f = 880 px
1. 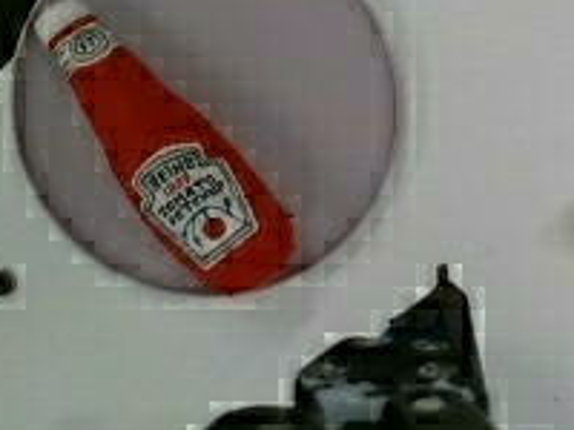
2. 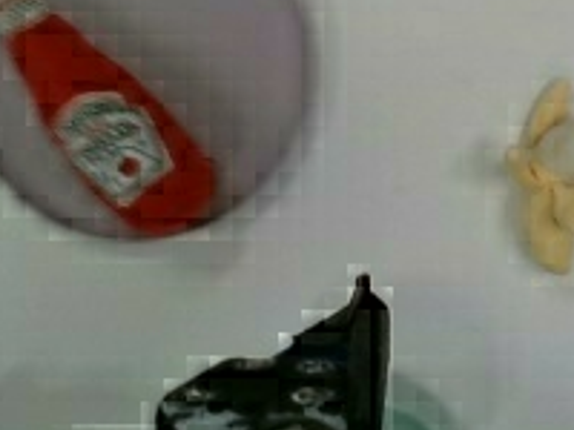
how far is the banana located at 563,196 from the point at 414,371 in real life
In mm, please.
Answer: 142mm
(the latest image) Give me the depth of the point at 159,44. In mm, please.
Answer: 548mm
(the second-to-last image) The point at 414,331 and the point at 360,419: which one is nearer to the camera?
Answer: the point at 360,419
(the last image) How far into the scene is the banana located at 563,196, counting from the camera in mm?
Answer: 529mm
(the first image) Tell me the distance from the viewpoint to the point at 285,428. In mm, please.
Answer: 108mm
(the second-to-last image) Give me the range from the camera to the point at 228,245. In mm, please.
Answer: 532mm
